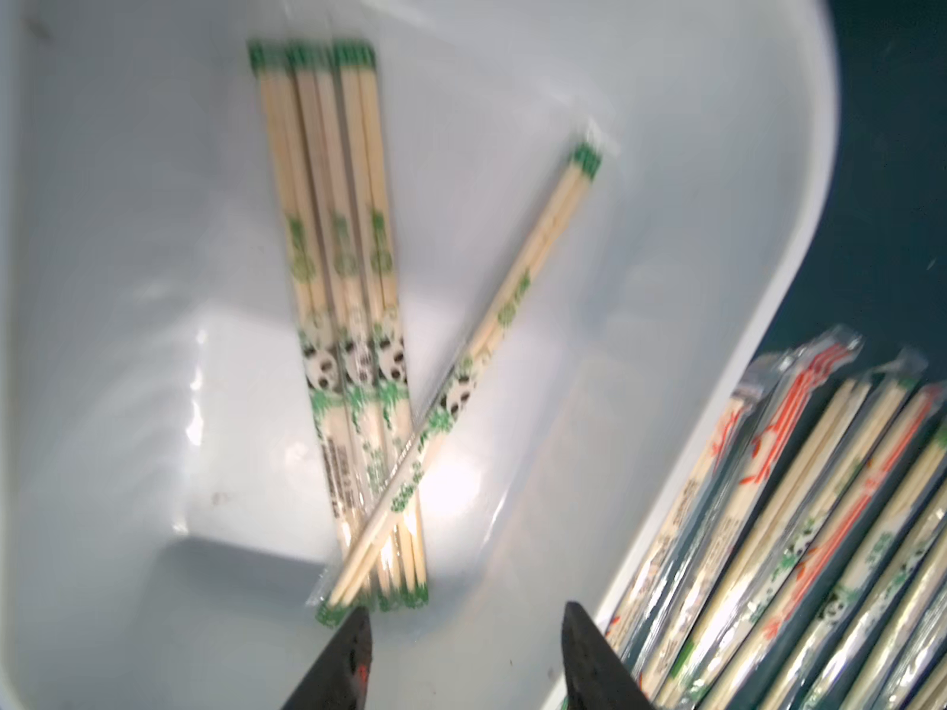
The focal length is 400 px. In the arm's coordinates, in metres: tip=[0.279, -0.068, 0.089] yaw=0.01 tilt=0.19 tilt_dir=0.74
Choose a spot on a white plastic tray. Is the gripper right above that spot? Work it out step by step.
White plastic tray: at (152, 521)
Spot straight below the gripper: (442, 438)
Gap right in the picture ≈ -0.115 m
Gap up in the picture ≈ -0.023 m
Picture right, in the arm's axes = (cos(yaw), sin(yaw)) = (cos(0.01), sin(0.01)) = (1.000, 0.010)
Picture up, in the arm's axes = (-sin(yaw), cos(yaw)) = (-0.010, 1.000)
Move = gap right × picture right + gap up × picture up = -0.115 × (1.000, 0.010) + (-0.023) × (-0.010, 1.000) = (-0.115, -0.024) m
Target = tip + move = (0.279, -0.068) + (-0.115, -0.024) = (0.164, -0.092) m
Distance to move = √((-0.115)² + (-0.024)²) = 0.117 m
Lined up (within 0.02 m)? 0.117 ≥ 0.02, so no
